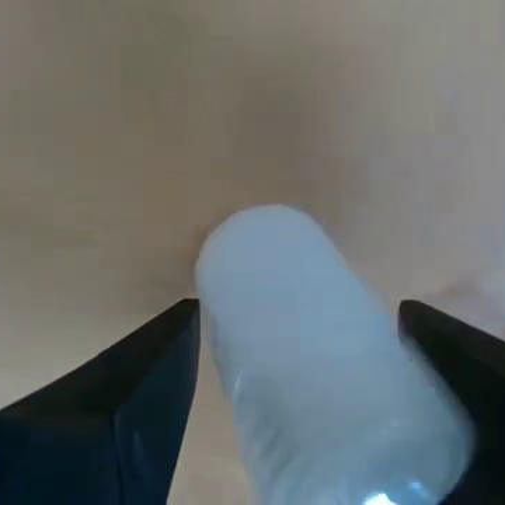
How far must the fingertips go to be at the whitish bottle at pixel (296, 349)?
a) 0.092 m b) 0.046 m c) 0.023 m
c

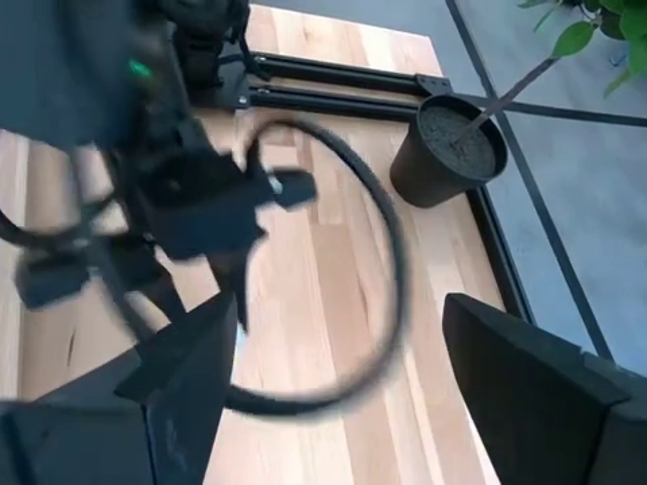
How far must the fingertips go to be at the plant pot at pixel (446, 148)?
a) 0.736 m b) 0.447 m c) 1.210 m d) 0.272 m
b

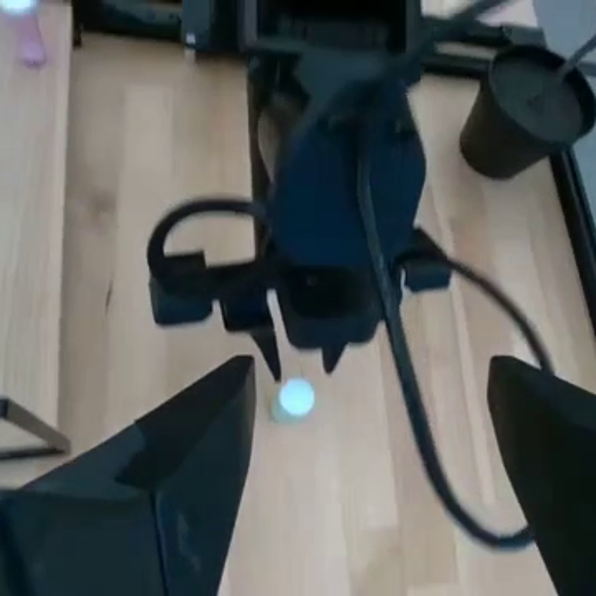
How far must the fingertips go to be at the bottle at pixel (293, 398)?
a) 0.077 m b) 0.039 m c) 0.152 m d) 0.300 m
d

